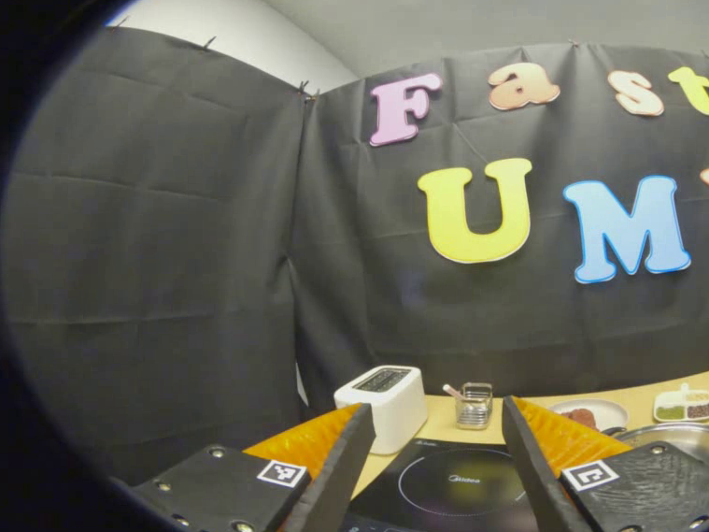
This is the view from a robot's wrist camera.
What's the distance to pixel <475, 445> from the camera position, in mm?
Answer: 430
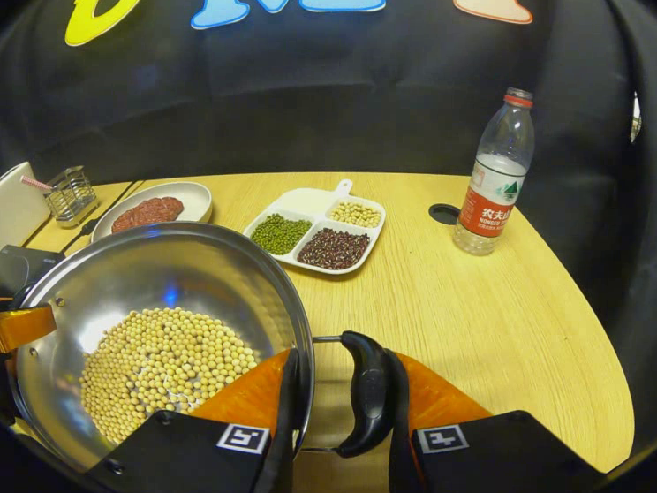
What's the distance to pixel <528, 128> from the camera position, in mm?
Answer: 218
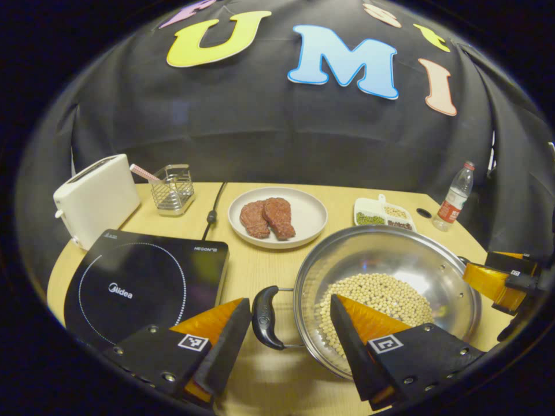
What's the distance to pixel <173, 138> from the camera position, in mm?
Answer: 485
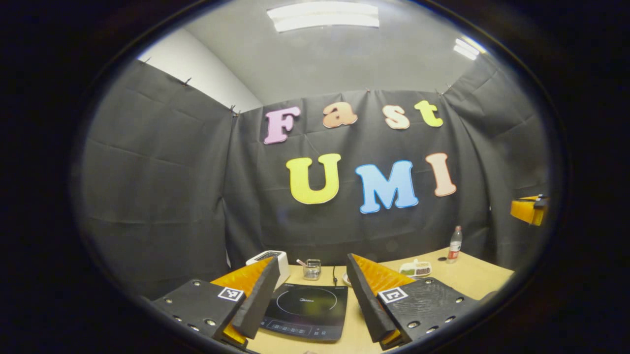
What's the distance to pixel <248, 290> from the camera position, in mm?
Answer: 76
